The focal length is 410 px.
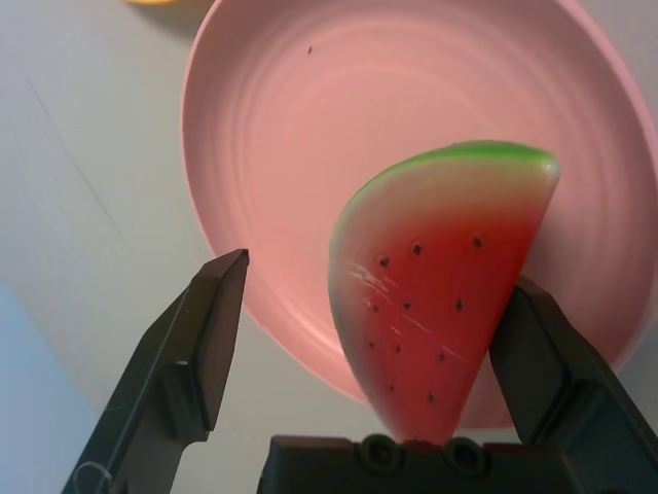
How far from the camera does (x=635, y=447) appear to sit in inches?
2.73

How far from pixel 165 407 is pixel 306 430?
0.230m

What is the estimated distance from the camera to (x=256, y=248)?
21.6cm

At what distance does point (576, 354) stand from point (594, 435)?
0.61 inches

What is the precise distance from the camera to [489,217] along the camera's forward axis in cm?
8.8

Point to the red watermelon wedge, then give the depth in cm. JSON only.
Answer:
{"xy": [443, 279], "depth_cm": 10.4}

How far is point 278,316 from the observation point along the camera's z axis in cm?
22.5

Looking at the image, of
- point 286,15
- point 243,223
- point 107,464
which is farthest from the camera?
point 243,223

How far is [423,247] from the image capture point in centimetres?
10.3

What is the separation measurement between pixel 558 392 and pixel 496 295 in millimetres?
26

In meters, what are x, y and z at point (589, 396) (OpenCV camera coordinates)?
(0.051, 0.029, 0.080)

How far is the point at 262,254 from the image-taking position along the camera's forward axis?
0.711ft

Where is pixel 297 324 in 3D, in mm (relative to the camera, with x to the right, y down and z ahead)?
(-17, 41, 223)

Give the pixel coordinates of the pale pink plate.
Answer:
(411, 71)

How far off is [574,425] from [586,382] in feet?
0.034

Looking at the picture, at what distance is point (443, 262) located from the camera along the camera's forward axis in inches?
4.02

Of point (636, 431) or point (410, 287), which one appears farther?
point (410, 287)

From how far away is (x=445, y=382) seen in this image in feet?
0.372

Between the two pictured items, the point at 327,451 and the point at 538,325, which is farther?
the point at 538,325
